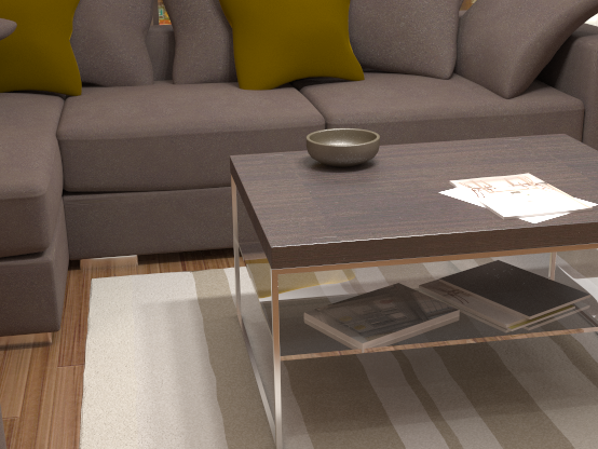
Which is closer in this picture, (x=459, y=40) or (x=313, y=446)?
(x=313, y=446)

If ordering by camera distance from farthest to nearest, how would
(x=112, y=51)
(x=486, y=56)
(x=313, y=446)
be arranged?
(x=112, y=51) > (x=486, y=56) > (x=313, y=446)

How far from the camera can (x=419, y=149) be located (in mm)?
3036

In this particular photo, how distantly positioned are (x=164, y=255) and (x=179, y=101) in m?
0.60

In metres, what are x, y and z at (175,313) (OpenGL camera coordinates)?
(-0.42, -0.30, -3.22)

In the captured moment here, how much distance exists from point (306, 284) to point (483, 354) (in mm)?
592

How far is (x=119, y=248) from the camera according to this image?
3607 mm

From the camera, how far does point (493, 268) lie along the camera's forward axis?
280 centimetres

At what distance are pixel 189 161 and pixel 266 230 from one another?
127cm

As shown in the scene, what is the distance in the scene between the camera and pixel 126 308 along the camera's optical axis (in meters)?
3.27

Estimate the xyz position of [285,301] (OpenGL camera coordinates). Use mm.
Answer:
(-38, -214, -2641)

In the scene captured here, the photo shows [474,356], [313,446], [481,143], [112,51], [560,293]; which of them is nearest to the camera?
[313,446]

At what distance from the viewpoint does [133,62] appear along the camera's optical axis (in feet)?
13.8

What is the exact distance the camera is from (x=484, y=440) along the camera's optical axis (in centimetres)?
244

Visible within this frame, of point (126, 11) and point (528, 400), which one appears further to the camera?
point (126, 11)

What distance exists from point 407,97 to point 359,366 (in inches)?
52.6

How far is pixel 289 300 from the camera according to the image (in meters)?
2.65

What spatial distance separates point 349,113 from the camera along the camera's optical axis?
362 cm

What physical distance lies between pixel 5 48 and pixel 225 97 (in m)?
0.97

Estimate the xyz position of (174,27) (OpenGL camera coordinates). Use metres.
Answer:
(-0.55, 0.87, -4.26)

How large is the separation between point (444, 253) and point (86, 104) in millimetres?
2012

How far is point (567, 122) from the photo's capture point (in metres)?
3.77

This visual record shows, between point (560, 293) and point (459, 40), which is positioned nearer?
point (560, 293)
